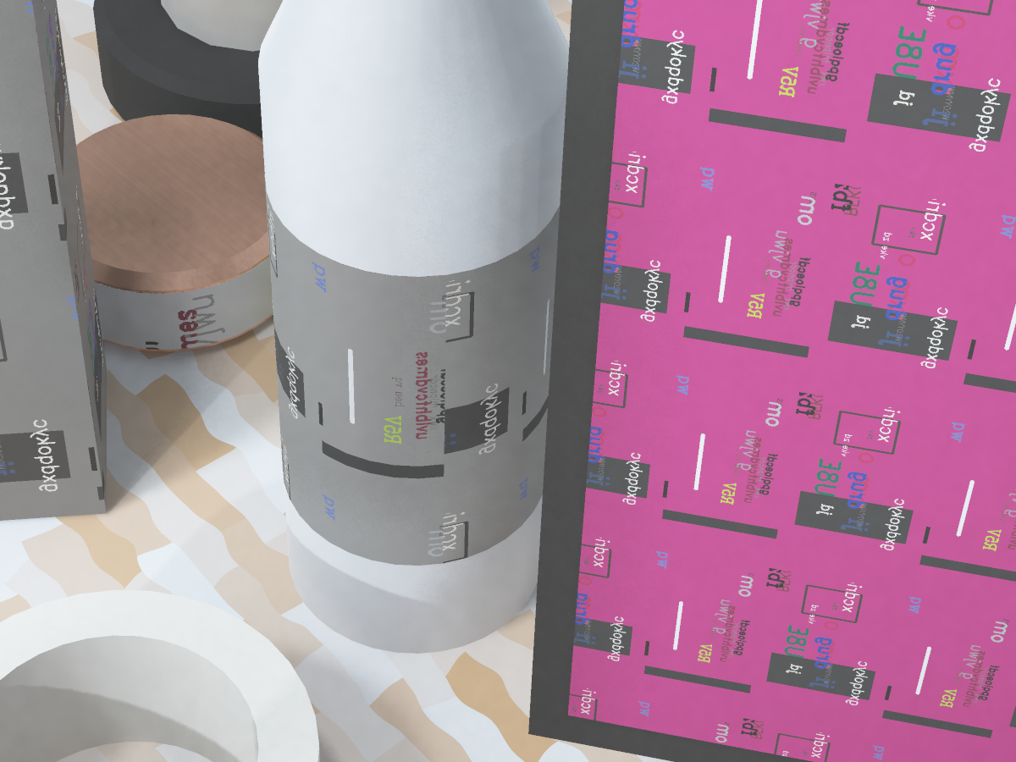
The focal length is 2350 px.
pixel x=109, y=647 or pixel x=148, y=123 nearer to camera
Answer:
pixel x=109, y=647
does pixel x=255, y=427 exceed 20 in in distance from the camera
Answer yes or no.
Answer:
yes
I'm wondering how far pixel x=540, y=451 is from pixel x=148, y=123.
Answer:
approx. 8.4 in
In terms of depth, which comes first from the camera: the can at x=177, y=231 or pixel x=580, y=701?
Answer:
pixel x=580, y=701
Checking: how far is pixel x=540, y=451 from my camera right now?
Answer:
approx. 25.6 in
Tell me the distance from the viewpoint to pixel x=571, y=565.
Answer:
approx. 19.8 in
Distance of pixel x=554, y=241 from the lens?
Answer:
approx. 23.4 in
